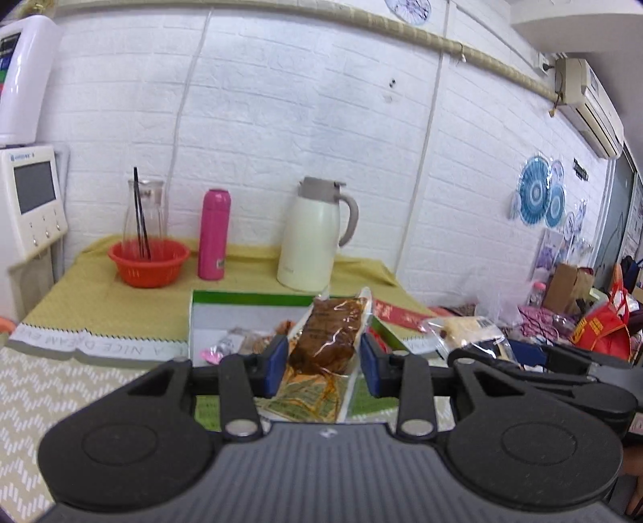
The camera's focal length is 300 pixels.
Question: I'm trying to figure out how much farther back point (573, 260) is than point (480, 193). Any idea? Answer in a sentence.
Answer: Point (573, 260) sits 464 mm further back.

Question: What's the distance from my viewpoint to point (481, 254)? Answer in a sentence.
Answer: Its depth is about 1076 mm.

Question: Find the real distance, not the image one, between the brown snack at (328, 340) and point (481, 254). Tell me briefly.
Answer: approx 1099 mm

Question: Note to self: check how much farther point (575, 248) is from the camera than point (322, 340). Answer in a sentence.
Answer: It's 1263 mm farther away.

Question: Give me the difference in range between the brown snack at (328, 340) and point (444, 389), the first being farther. Answer in a sentence.
Answer: It's 63 mm farther away.

